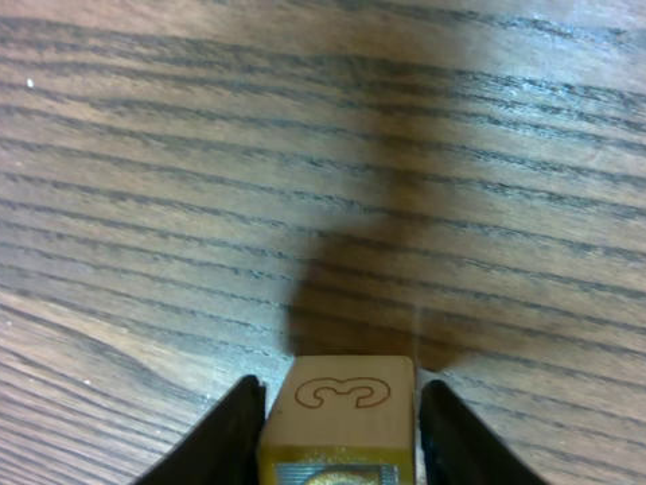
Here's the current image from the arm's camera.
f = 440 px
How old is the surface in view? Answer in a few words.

Can't tell from the photo.

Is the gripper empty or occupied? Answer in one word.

Occupied

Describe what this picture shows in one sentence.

A pale block marked with a 3 on top and a yellow-bordered side sits between two dark gripper fingers above a brown wood-grain surface.

